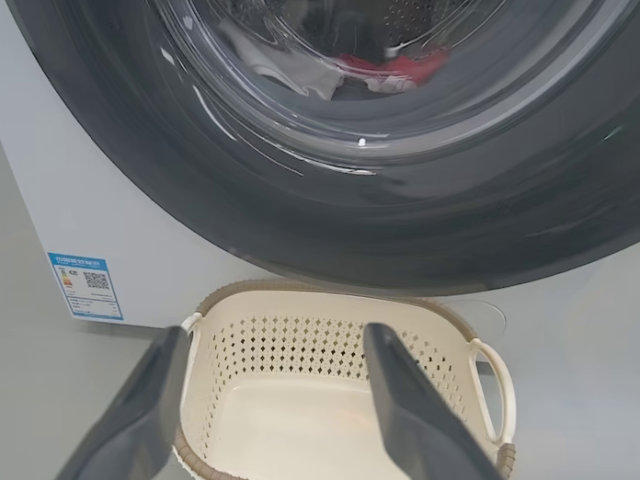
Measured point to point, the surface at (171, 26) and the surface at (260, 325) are 277 mm apart.
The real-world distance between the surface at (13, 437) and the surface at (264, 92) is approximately 394 mm.
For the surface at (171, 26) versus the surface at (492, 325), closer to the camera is the surface at (171, 26).
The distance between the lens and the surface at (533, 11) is 297 mm.
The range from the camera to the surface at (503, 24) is 309 mm.
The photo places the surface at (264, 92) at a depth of 322 mm.
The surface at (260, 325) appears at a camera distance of 442 mm.
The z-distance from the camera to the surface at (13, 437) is 393 mm.
